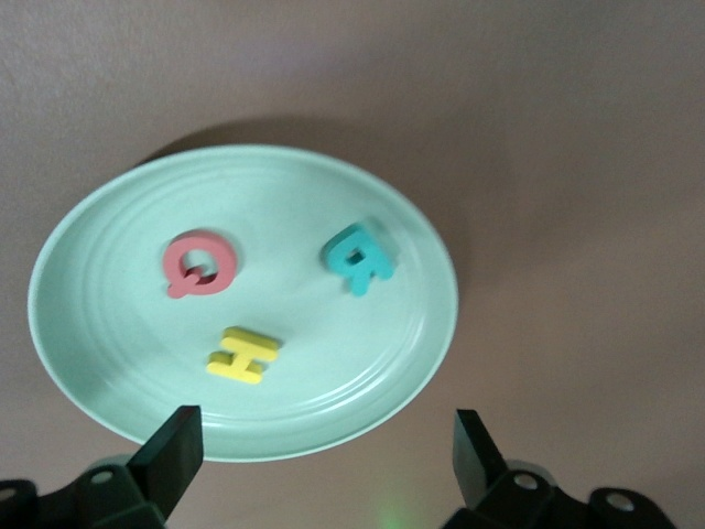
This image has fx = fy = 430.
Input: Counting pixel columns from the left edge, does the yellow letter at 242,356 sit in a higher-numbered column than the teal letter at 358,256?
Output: no
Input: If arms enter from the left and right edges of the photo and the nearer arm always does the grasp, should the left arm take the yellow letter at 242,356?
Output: yes
